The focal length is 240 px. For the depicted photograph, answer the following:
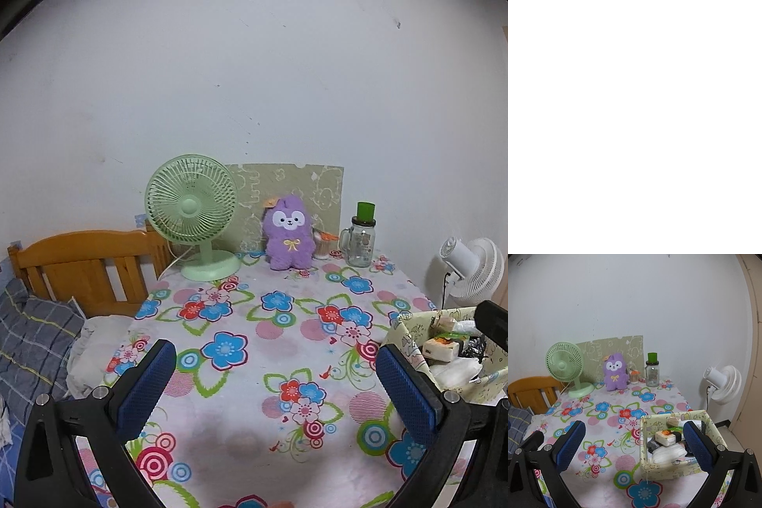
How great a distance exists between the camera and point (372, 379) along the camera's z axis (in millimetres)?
308

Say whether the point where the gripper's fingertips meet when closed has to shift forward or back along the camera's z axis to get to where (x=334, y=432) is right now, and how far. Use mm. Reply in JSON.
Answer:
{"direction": "forward", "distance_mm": 108}

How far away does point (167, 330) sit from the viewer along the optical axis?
0.45m

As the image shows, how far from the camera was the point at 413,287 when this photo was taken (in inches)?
21.48

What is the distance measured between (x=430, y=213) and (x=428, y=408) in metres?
0.95

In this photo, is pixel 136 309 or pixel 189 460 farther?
pixel 136 309

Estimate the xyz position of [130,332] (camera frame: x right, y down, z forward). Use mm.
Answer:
(-262, 157, 436)

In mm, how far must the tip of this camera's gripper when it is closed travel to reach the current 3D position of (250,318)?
362

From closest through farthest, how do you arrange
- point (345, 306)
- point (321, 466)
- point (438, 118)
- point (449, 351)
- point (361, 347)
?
point (321, 466), point (449, 351), point (361, 347), point (345, 306), point (438, 118)

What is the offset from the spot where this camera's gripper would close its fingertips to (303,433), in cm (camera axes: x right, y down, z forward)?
(4.8, 18.4, 11.4)

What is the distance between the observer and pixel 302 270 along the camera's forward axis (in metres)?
0.66

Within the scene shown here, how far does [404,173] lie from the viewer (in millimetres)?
687

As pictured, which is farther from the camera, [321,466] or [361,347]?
[361,347]

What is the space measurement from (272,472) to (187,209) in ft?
1.63

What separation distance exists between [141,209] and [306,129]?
582 mm

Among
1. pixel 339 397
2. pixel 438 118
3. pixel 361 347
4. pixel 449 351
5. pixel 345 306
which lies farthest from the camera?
pixel 438 118

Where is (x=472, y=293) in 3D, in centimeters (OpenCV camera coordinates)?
(76.1, 11.9, 57.5)

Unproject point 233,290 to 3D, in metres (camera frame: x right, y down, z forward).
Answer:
(-0.051, 0.088, 0.584)

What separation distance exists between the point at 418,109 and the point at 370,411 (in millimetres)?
910

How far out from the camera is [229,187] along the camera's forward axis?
20.56 inches

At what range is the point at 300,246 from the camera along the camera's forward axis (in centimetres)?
65.3

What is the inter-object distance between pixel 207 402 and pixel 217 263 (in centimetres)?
42.8

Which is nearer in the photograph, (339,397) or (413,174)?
(339,397)

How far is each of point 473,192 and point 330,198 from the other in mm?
688

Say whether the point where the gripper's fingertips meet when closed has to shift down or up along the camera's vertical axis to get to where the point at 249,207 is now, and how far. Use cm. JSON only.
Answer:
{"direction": "up", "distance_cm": 19.3}

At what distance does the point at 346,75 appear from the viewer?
0.56 metres

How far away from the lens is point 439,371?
0.22 meters
